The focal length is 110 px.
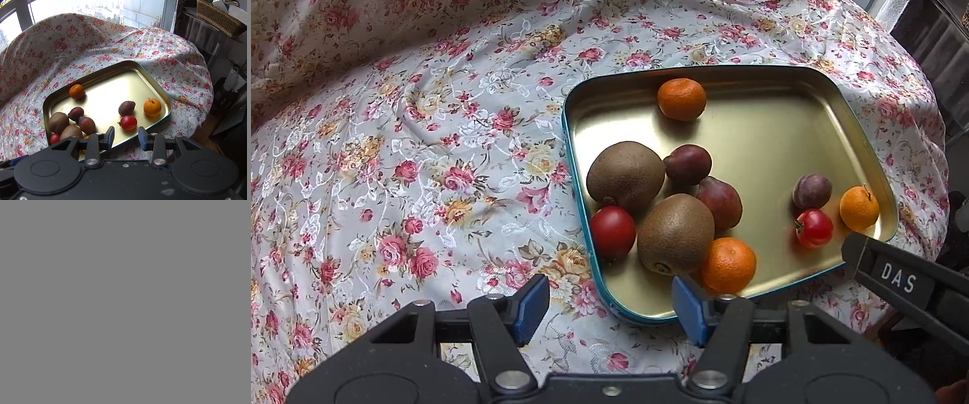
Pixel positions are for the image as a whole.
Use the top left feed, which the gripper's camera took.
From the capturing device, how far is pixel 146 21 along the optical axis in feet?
8.072

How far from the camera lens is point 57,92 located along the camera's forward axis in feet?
0.929

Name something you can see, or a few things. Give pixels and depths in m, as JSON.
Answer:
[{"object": "shallow gold metal tray", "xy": [154, 86], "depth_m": 0.299}, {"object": "round red tomato", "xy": [128, 122], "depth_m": 0.237}]

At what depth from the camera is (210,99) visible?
1.027 ft

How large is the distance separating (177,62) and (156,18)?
2.663 metres

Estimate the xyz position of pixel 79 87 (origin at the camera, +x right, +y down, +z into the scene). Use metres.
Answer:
(-0.122, -0.036, 0.282)

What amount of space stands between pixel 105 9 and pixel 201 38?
137.52 inches

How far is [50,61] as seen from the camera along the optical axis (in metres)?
0.359

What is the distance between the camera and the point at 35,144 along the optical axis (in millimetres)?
217

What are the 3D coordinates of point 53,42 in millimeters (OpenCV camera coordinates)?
(-279, -223, 331)

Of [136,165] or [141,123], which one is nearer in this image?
[136,165]

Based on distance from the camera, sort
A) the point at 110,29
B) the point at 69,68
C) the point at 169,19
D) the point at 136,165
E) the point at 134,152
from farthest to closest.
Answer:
the point at 169,19
the point at 110,29
the point at 69,68
the point at 134,152
the point at 136,165

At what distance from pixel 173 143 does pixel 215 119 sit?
900mm

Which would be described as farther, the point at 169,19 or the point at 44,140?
the point at 169,19

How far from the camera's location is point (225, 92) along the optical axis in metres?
0.514

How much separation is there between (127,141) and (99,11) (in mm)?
3694

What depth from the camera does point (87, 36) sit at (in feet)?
1.357

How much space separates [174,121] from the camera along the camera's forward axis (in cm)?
26.2
